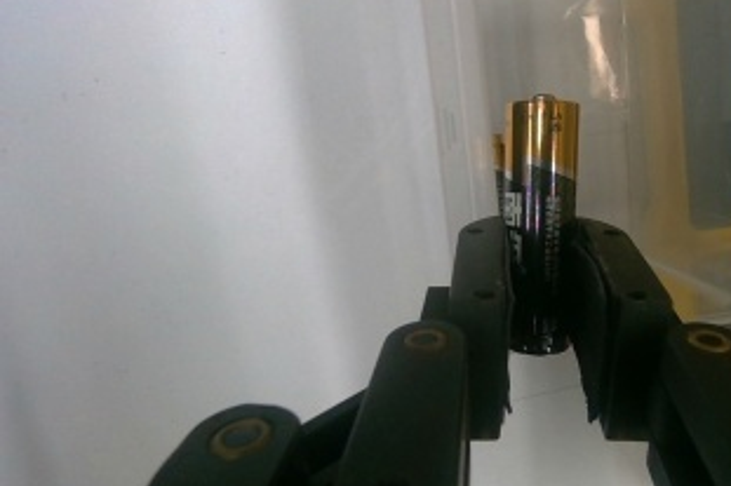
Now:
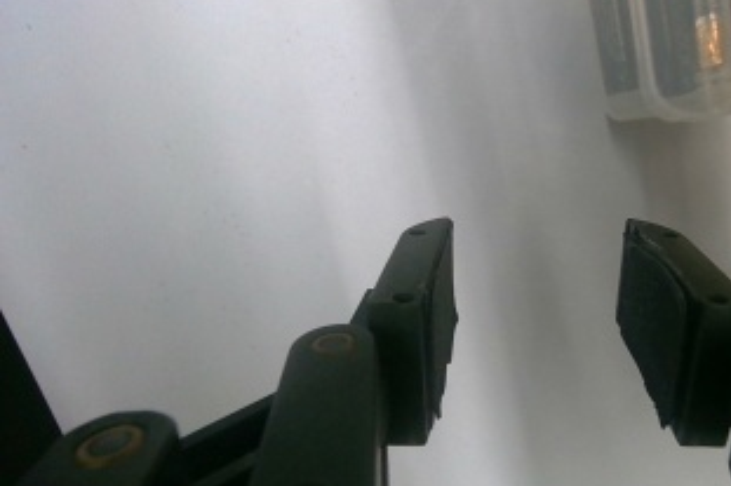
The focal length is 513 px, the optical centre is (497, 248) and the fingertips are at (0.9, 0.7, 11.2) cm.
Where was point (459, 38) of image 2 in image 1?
[370, 187]
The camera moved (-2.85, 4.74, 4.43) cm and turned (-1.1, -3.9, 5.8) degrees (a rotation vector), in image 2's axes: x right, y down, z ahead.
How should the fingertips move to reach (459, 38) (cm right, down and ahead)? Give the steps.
Match in image 1: (370, 187)
Lens distortion: small
With the camera's turn undone = (370, 187) rotated by (1.1, 3.9, -5.8) degrees = (400, 189)
Disparity in y = 189 - 38 = 151 px
Pixels from centre = 189 - 248 = -59 px
Depth = (focal length * move down - pixels from centre * move ahead) / disparity = (513 * 4.74 - (-59) * 4.43) / 151 = (2431.62 - (-261.37)) / 151 = 2692.99 / 151 = 17.8 cm
Right of the camera = (x - centre x) * depth / focal length = (459 - 497) * 17.8 / 513 = -1.3 cm
Down from the camera = (y - centre y) * depth / focal length = (38 - 248) * 17.8 / 513 = -7.3 cm
Offset = (right, down, depth) - fingertips = (-1.3, -7.3, 17.8) - (0.9, 0.7, 11.2) = (-2.2, -8.0, 6.6) cm
Between the fingers? no
